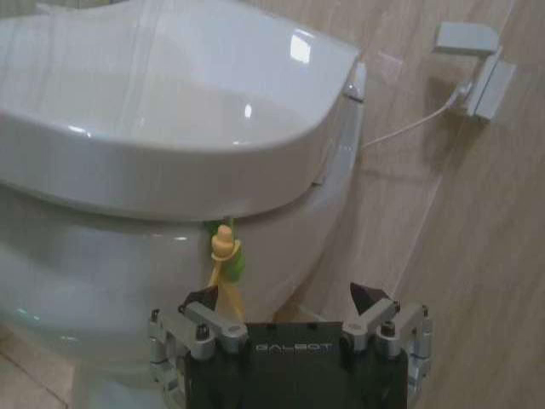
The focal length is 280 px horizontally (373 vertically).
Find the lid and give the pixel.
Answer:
(170, 93)

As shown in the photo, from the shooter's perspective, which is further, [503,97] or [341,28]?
[341,28]

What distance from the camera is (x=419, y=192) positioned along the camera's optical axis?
2.485 ft

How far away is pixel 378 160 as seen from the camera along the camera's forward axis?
77.7 cm

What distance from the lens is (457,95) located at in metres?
0.621

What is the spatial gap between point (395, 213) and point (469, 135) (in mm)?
226

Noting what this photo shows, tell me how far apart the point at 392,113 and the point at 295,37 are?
0.449 metres

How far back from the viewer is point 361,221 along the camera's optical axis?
2.635 ft

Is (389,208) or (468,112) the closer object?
(468,112)

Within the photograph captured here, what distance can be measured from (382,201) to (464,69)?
320 millimetres

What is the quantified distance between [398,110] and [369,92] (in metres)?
0.088

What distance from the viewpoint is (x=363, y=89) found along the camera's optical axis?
60.1 centimetres

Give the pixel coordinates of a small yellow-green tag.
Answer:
(226, 253)

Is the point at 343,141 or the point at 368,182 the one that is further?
the point at 368,182

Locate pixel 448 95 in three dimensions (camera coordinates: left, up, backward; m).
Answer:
(-0.452, 0.222, -0.719)

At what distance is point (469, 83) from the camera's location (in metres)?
0.602

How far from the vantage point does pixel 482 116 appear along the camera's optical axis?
0.577m

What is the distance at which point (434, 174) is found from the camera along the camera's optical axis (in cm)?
74.3

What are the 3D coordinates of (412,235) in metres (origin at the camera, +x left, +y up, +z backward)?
(-0.382, -0.057, -0.768)

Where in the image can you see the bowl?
(93, 255)
